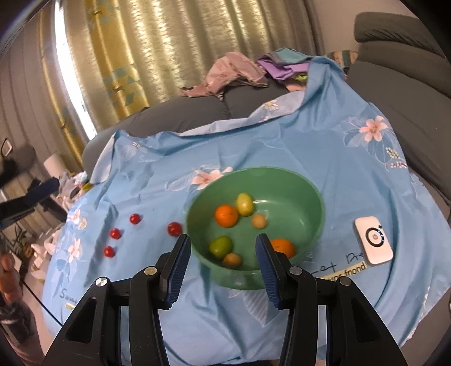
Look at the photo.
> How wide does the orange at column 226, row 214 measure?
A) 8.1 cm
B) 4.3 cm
B
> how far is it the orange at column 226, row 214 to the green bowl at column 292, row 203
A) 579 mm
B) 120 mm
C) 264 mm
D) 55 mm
B
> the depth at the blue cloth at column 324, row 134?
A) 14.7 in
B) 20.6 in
B
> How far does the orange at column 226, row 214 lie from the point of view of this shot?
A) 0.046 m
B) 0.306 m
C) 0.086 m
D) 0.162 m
B
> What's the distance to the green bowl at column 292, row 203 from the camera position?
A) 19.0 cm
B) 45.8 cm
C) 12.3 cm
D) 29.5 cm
D
